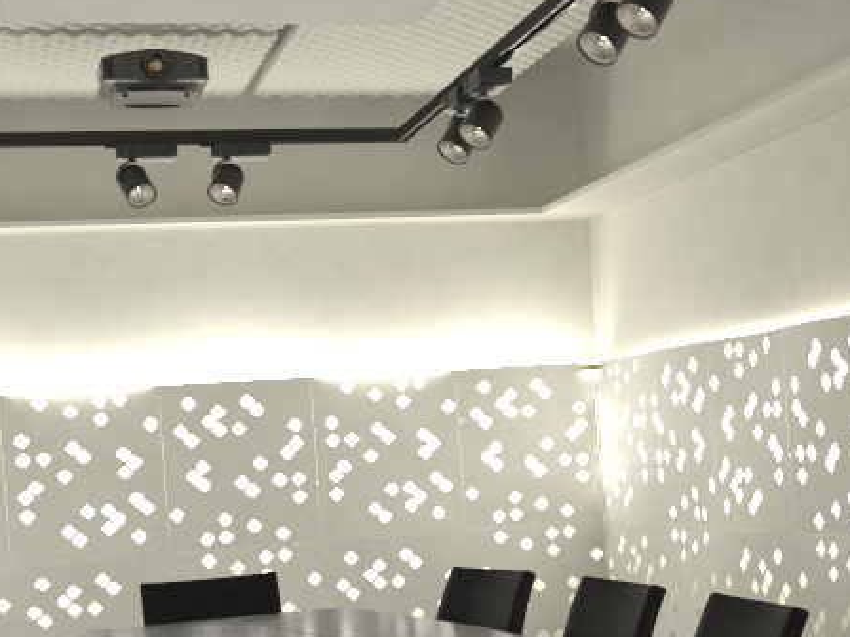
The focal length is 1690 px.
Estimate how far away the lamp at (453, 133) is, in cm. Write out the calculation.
Opposite edges: (462, 96), (462, 164)
Physical size ≈ 18.3 cm
Size in pixels = 164 − 96 = 68 px
Depth = focal length × physical size / size in pixels = 1690 × 18.3 / 68 = 454.8 cm
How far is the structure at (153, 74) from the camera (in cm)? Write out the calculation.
Opposite edges: (98, 78), (208, 78)
Physical size ≈ 34.9 cm
Size in pixels = 208 − 98 = 110 px
Depth = focal length × physical size / size in pixels = 1690 × 34.9 / 110 = 536.2 cm
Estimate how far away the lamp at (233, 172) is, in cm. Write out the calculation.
Opposite edges: (232, 141), (232, 206)
Physical size ≈ 19.7 cm
Size in pixels = 206 − 141 = 65 px
Depth = focal length × physical size / size in pixels = 1690 × 19.7 / 65 = 512.2 cm
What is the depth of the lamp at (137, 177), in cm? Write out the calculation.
Opposite edges: (143, 142), (143, 208)
Physical size ≈ 19.6 cm
Size in pixels = 208 − 142 = 66 px
Depth = focal length × physical size / size in pixels = 1690 × 19.6 / 66 = 501.9 cm
